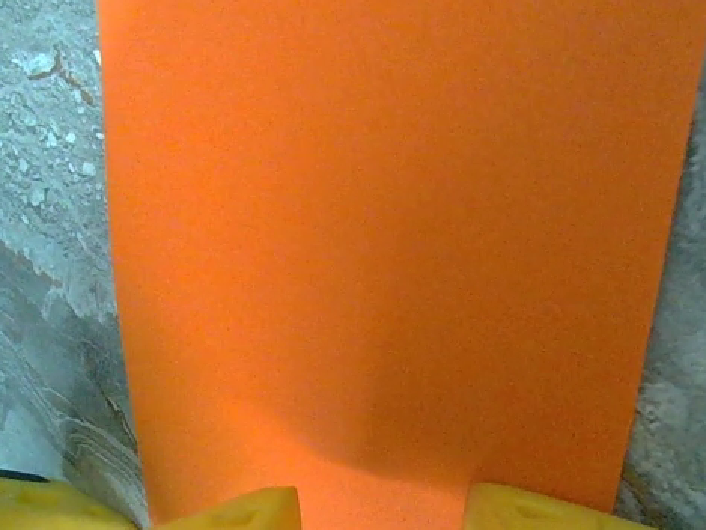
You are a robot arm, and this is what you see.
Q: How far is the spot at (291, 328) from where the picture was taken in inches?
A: 4
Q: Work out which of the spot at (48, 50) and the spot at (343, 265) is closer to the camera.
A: spot at (343, 265)
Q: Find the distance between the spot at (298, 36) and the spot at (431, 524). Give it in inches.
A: 3
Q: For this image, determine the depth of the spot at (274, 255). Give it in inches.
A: 4
